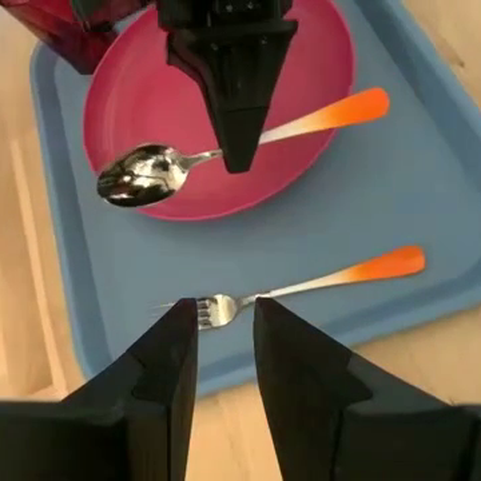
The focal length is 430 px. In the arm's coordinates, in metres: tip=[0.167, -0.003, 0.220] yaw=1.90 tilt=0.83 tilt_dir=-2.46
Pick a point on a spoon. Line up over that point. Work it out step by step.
Spoon: pixel (144, 175)
Spot straight below the gripper: (314, 396)
Gap right in the picture ≈ -0.062 m
Gap up in the picture ≈ 0.105 m
Picture right, in the arm's axes = (cos(yaw), sin(yaw)) = (cos(1.90), sin(1.90)) = (-0.323, 0.946)
Picture up, in the arm's axes = (-sin(yaw), cos(yaw)) = (-0.946, -0.323)
Move = gap right × picture right + gap up × picture up = -0.062 × (-0.323, 0.946) + 0.105 × (-0.946, -0.323) = (-0.079, -0.093) m
Target = tip + move = (0.167, -0.003) + (-0.079, -0.093) = (0.088, -0.096) m
Length of the move = √((-0.079)² + (-0.093)²) = 0.122 m
Already lined up (within 0.02 m)? 0.122 ≥ 0.02, so no
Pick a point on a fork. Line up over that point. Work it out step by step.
Fork: pixel (400, 262)
Spot straight below the gripper: (314, 396)
Gap right in the picture ≈ 0.073 m
Gap up in the picture ≈ 0.090 m
Picture right, in the arm's axes = (cos(yaw), sin(yaw)) = (cos(1.90), sin(1.90)) = (-0.323, 0.946)
Picture up, in the arm's axes = (-sin(yaw), cos(yaw)) = (-0.946, -0.323)
Move = gap right × picture right + gap up × picture up = 0.073 × (-0.323, 0.946) + 0.090 × (-0.946, -0.323) = (-0.109, 0.040) m
Target = tip + move = (0.167, -0.003) + (-0.109, 0.040) = (0.058, 0.037) m
Length of the move = √((-0.109)² + 0.040²) = 0.116 m
Already lined up (within 0.02 m)? 0.116 ≥ 0.02, so no
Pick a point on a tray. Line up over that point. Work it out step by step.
Tray: pixel (414, 181)
Spot straight below the gripper: (314, 396)
Gap right in the picture ≈ 0.096 m
Gap up in the picture ≈ 0.154 m
Picture right, in the arm's axes = (cos(yaw), sin(yaw)) = (cos(1.90), sin(1.90)) = (-0.323, 0.946)
Picture up, in the arm's axes = (-sin(yaw), cos(yaw)) = (-0.946, -0.323)
Move = gap right × picture right + gap up × picture up = 0.096 × (-0.323, 0.946) + 0.154 × (-0.946, -0.323) = (-0.177, 0.041) m
Target = tip + move = (0.167, -0.003) + (-0.177, 0.041) = (-0.010, 0.038) m
Length of the move = √((-0.177)² + 0.041²) = 0.182 m
Already lined up (within 0.02 m)? 0.182 ≥ 0.02, so no
